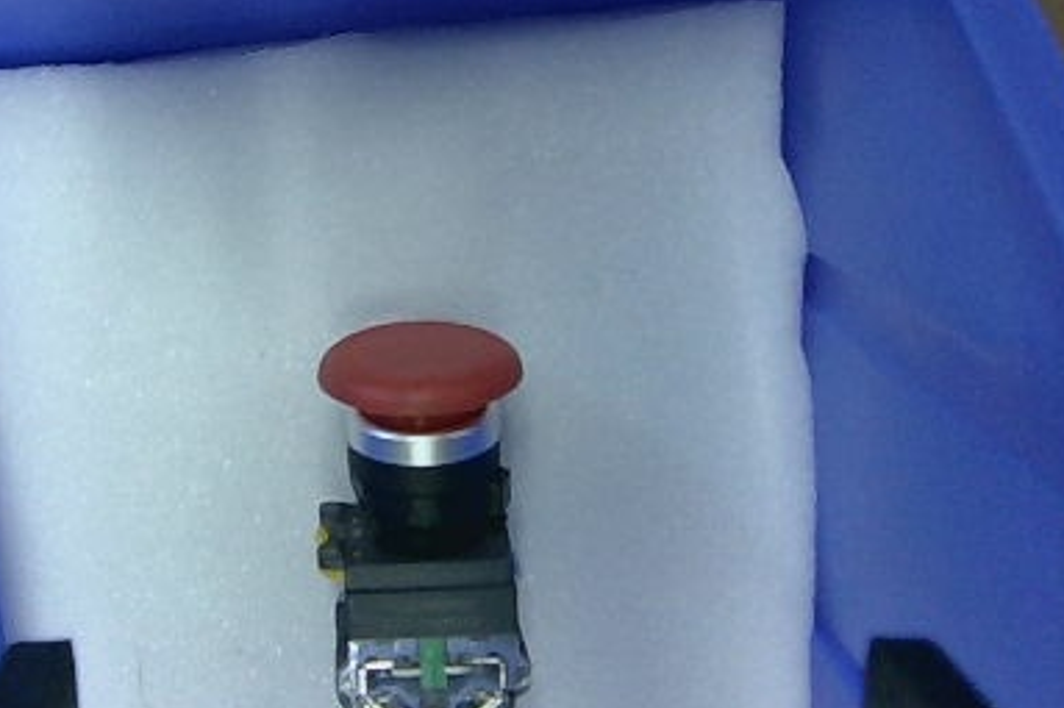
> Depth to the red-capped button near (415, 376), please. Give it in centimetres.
The depth is 23.1 centimetres.
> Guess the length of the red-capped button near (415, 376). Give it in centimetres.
About 3.7 centimetres, I think.
